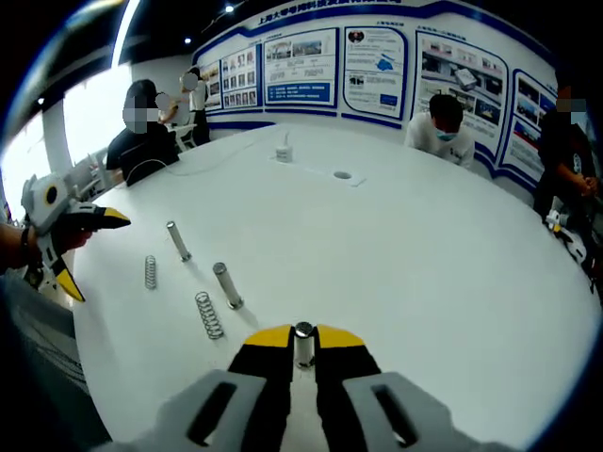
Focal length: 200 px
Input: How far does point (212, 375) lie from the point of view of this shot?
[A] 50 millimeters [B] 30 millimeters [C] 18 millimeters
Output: [A]
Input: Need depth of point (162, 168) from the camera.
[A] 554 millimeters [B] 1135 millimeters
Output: [A]
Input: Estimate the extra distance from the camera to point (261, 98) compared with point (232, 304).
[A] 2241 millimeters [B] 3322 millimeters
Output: [A]
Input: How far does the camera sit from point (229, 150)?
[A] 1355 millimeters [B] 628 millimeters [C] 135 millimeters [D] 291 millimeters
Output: [B]
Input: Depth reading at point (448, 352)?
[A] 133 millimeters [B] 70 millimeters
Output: [A]
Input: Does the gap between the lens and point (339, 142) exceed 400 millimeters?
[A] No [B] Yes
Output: [B]
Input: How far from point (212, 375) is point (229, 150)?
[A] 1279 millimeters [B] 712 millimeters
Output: [B]
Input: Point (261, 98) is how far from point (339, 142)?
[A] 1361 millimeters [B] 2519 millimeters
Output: [B]
